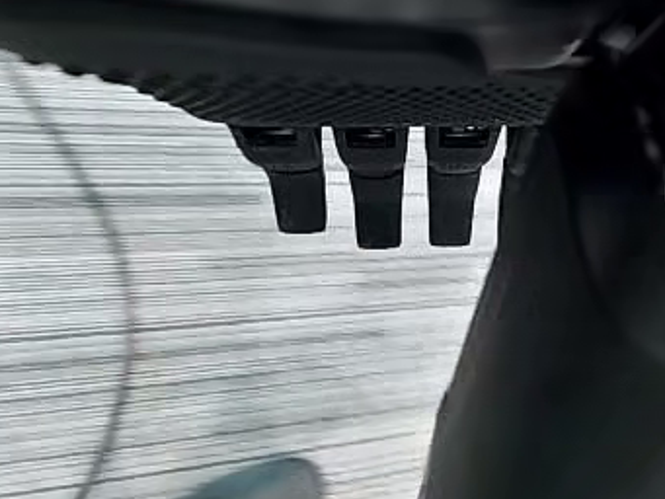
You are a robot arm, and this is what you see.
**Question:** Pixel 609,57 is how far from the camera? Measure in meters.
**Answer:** 0.065 m

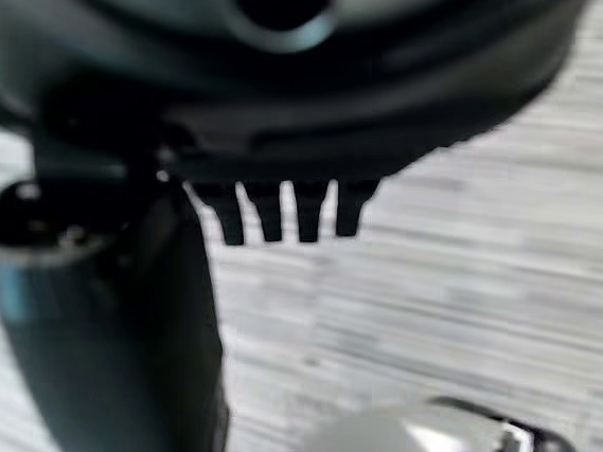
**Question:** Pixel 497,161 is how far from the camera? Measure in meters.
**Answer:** 0.617 m

